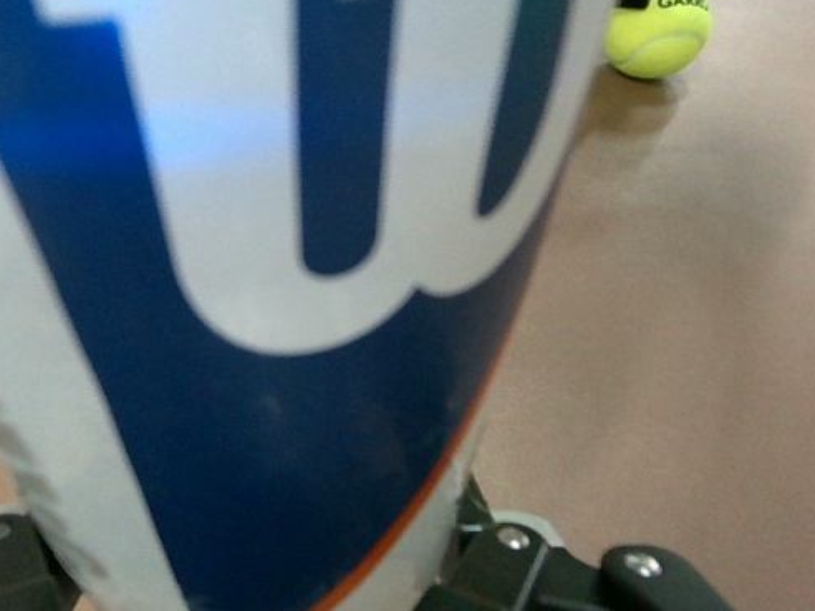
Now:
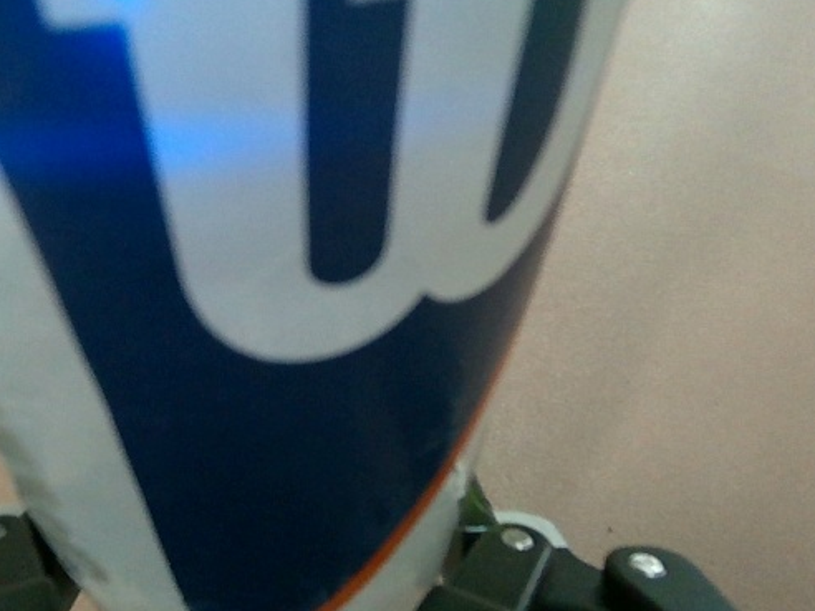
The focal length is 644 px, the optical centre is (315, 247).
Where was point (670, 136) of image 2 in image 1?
[684, 195]
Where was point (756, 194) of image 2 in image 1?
[767, 256]
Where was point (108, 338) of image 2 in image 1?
moved
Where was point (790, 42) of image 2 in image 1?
[799, 102]
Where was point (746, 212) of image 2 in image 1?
[757, 275]
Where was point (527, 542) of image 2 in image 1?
on the gripper
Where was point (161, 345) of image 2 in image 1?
moved
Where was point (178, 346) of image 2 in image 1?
moved
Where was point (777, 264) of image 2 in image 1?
[788, 328]
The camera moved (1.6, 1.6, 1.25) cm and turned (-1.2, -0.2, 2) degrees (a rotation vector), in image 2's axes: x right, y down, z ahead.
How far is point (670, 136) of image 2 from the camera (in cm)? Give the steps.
Same point in image 1: (684, 195)
Lens distortion: small
Without the rotation = (684, 195) rotated by (1.2, 0.2, -2) degrees = (685, 168)
Disparity in y = 168 - 136 = 32 px
Pixels from centre = 168 - 247 = -79 px
Depth = (focal length × move down - pixels from centre × move ahead) / disparity = (644 × 1.6 - (-79) × 1.25) / 32 = (1030.4 - (-98.75)) / 32 = 1129.15 / 32 = 35.3 cm
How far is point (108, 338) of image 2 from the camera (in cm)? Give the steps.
Same point in image 1: it moved, so can't triangulate
Depth by eye ≈ 6.0 cm
